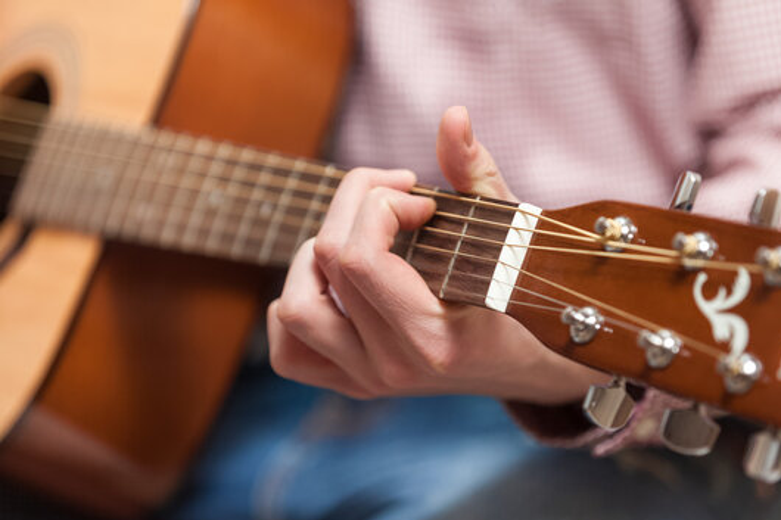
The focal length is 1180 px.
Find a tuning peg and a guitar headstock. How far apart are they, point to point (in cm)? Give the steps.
Tuning peg: pixel (688, 430), depth ≈ 45.4 cm
Guitar headstock: pixel (705, 308), depth ≈ 44.2 cm
Difference across the image ≈ 4.7 cm
Depth difference = 45.4 − 44.2 = 1.2 cm
Straight-line distance = √(difference across the image² + depth difference²) = √(4.7² + 1.2²) = 4.9 cm
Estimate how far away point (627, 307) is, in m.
0.46
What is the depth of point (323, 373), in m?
0.59
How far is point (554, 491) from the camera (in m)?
0.68
